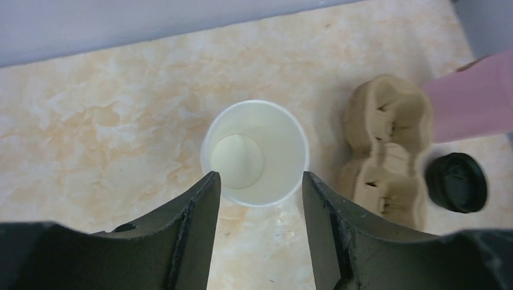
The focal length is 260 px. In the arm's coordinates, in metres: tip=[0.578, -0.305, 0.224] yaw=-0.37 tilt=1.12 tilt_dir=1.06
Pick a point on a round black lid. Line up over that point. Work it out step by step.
Round black lid: pixel (455, 175)
Going straight down, the gripper lands at: (217, 194)
Error right in the picture ≈ 0.366 m
Error up in the picture ≈ 0.032 m
Picture right, in the arm's axes = (cos(yaw), sin(yaw)) = (cos(-0.37), sin(-0.37)) = (0.932, -0.362)
Picture up, in the arm's axes = (-sin(yaw), cos(yaw)) = (0.362, 0.932)
Move = error right × picture right + error up × picture up = 0.366 × (0.932, -0.362) + 0.032 × (0.362, 0.932) = (0.353, -0.103) m
Goal = tip + move = (0.578, -0.305) + (0.353, -0.103) = (0.931, -0.408) m
Length of the move = √(0.353² + (-0.103)²) = 0.368 m
Lined up before the move (within 0.02 m)? 0.368 ≥ 0.02, so no
